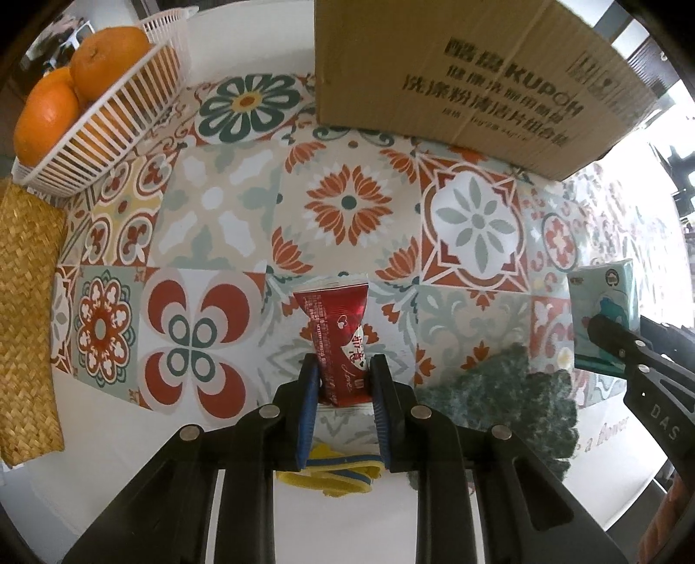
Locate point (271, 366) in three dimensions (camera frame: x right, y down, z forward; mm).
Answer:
(-42, 42, 148)

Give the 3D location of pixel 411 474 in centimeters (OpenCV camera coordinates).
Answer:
(3.9, 10.4, 12.6)

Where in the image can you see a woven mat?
(26, 313)

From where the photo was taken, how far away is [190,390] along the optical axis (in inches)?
5.59

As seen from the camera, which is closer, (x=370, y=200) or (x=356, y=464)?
(x=356, y=464)

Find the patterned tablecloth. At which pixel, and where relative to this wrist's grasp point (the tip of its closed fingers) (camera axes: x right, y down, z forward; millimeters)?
(217, 217), offset (-84, -86, 27)

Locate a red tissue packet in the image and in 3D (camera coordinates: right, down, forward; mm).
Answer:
[336,330], at (-3, 15, 112)

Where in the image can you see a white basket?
(104, 129)

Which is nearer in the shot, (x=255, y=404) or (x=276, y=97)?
(x=255, y=404)

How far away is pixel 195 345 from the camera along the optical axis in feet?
0.480

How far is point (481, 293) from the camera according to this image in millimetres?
162

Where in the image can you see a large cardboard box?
[469, 73]

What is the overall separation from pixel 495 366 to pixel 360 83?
187mm

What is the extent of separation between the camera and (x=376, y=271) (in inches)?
6.26

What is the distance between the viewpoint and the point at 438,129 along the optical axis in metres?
0.157

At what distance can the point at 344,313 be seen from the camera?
11.3cm

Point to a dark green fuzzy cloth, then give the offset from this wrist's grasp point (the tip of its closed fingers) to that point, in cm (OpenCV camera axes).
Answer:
[499,404], offset (9.2, 3.0, -0.2)

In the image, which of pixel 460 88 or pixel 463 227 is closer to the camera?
pixel 460 88

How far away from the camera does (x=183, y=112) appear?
17.0 centimetres

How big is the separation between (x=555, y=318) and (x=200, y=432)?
0.235 metres

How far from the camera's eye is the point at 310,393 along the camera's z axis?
90 mm

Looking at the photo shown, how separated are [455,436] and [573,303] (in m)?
0.200

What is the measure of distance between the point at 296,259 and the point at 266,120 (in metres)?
0.121
